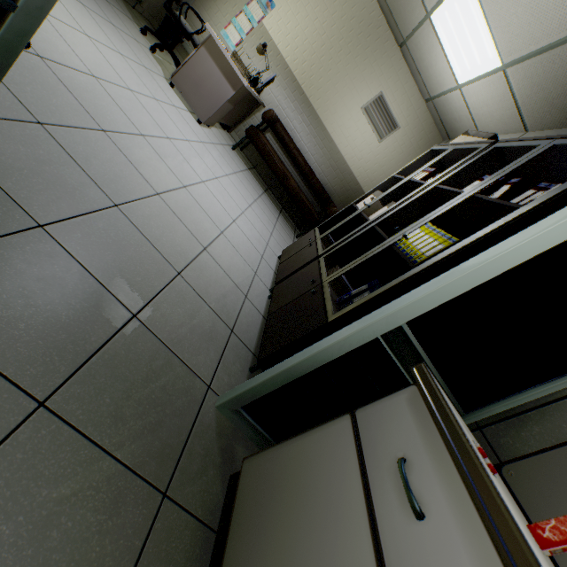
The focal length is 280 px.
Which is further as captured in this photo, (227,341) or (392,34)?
(392,34)

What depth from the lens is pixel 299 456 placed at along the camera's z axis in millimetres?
1041

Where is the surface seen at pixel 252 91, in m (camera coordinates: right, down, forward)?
(-0.46, -2.77, 4.10)

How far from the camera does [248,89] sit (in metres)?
3.93

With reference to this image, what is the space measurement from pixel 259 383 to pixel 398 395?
0.61 metres

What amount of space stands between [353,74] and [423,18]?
142cm

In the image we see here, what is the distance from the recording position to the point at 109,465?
885 mm

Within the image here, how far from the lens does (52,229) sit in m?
1.17

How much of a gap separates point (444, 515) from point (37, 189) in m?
1.79

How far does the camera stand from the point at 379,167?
579 cm

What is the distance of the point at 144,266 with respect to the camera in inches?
59.6

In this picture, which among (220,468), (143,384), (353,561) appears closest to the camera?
(353,561)

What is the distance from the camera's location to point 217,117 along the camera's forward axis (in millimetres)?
4242

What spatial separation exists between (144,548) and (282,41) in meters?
6.62

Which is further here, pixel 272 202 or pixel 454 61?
pixel 272 202

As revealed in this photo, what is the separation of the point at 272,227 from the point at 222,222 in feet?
5.67

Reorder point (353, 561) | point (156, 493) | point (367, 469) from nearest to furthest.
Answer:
point (353, 561), point (367, 469), point (156, 493)

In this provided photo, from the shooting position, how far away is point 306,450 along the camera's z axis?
1.04 meters

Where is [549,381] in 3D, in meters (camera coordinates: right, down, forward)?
(1.15, 0.42, 1.22)

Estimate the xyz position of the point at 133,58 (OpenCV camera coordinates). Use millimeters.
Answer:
(-1706, -2561, 3221)

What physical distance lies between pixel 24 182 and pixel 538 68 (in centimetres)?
430

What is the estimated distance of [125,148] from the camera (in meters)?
2.00
